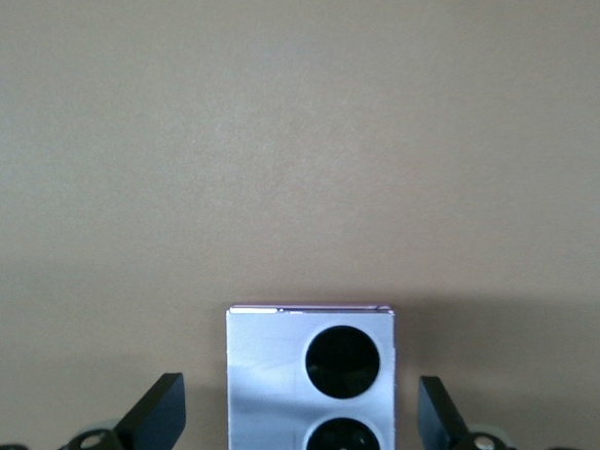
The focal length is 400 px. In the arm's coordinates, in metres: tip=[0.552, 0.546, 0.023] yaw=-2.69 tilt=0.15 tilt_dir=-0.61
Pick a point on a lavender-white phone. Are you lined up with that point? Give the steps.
Lavender-white phone: at (269, 394)
Going straight down, the gripper lands at: (308, 378)
Gap right in the image: about -0.017 m
Gap up in the image: about -0.007 m
Image right, in the arm's axes = (cos(yaw), sin(yaw)) = (cos(-2.69), sin(-2.69)) = (-0.900, -0.436)
Image up, in the arm's axes = (-sin(yaw), cos(yaw)) = (0.436, -0.900)
Move = gap right * image right + gap up * image up = -0.017 * (-0.900, -0.436) + (-0.007) * (0.436, -0.900) = (0.012, 0.014) m
Target = tip + move = (0.552, 0.546) + (0.012, 0.014) = (0.564, 0.560) m
Distance to move = sqrt(0.012^2 + 0.014^2) = 0.018 m
Lined up (within 0.02 m)? 0.018 < 0.02, so yes
